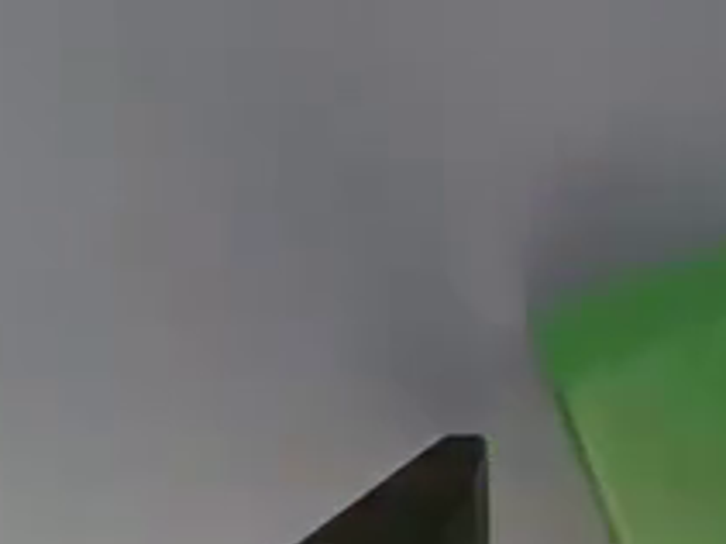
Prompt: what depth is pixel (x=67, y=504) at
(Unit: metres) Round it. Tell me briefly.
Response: 0.12 meters.

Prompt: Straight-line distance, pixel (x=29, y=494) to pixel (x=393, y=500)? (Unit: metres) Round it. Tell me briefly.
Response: Just about 0.05 meters.

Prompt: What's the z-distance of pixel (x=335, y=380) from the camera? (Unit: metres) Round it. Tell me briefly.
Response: I'd say 0.11 meters.

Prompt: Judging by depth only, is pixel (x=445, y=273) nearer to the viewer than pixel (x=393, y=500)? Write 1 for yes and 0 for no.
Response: 0

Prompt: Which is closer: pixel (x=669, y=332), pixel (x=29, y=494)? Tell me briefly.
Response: Closer: pixel (x=669, y=332)

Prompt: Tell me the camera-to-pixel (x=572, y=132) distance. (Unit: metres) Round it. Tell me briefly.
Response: Pixel (x=572, y=132) sits about 0.10 meters away.

